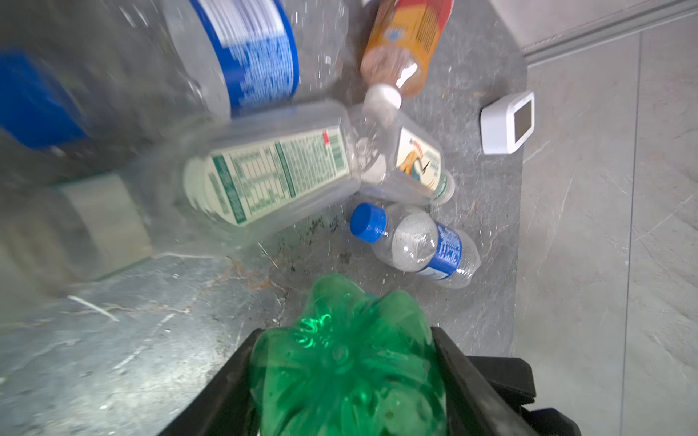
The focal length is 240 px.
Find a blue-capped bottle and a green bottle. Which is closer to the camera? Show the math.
Blue-capped bottle: at (415, 244), depth: about 21.1 cm
Green bottle: at (345, 374), depth: about 7.1 cm
Compare the depths: 7.1 < 21.1
Closer: green bottle
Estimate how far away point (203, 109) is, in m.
0.107
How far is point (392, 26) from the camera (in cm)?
19.6
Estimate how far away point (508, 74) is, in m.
0.500
